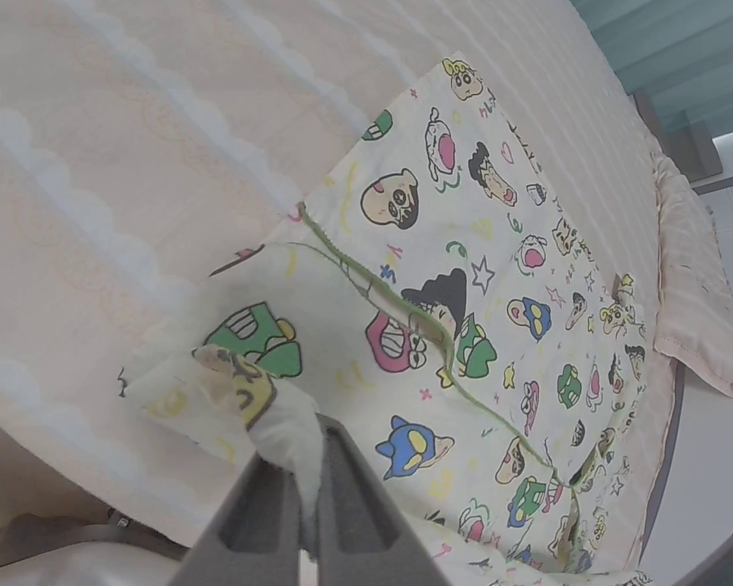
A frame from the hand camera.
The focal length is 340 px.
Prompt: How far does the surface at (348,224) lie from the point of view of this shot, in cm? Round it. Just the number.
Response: 18

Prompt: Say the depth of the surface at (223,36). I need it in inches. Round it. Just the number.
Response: 6

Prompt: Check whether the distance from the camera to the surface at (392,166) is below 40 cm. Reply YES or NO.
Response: YES.

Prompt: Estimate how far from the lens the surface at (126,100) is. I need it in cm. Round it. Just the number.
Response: 12

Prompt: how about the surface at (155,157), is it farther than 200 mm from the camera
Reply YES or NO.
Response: NO.

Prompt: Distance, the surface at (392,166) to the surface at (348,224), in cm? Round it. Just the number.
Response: 6

